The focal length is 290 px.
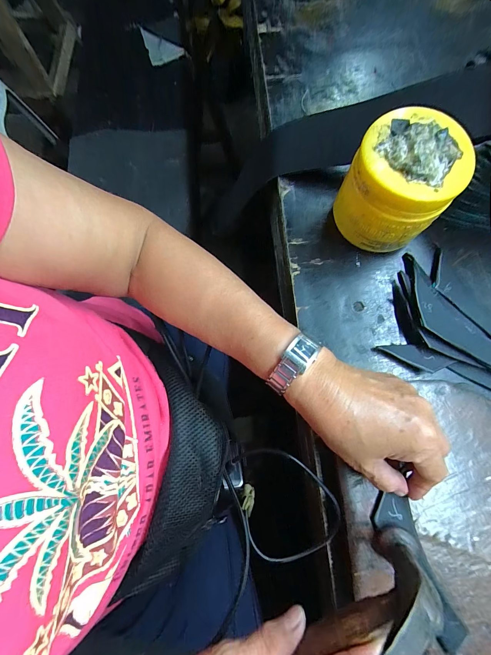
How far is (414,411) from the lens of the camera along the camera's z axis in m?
0.204

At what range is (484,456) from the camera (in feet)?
0.846

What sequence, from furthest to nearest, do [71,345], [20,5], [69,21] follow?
[20,5] > [69,21] > [71,345]

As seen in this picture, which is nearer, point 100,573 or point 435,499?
point 100,573

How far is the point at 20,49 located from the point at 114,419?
177.7 cm

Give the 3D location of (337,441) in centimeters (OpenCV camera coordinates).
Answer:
(6.6, 8.2, 21.1)

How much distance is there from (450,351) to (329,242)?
163mm

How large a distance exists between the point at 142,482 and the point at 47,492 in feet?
0.306

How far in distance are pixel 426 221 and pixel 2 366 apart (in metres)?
0.321

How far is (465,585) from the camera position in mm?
237

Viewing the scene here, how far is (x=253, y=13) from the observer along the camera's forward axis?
382 millimetres

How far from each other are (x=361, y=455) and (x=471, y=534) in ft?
0.451

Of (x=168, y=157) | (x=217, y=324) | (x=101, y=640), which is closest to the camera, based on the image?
(x=217, y=324)

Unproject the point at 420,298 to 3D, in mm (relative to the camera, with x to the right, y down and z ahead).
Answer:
(172, -28, 288)

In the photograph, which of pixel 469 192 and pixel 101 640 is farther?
pixel 101 640

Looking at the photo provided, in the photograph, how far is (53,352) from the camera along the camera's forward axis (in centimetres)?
16.9

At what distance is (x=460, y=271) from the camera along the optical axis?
0.313 meters

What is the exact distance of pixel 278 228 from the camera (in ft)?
1.199

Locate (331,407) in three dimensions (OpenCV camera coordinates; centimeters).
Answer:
(6.2, 5.7, 20.9)

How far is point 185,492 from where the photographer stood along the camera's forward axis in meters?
0.268

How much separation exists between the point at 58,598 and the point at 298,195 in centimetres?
38.6

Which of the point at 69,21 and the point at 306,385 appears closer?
the point at 306,385

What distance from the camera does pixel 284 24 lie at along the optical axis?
38.2 centimetres
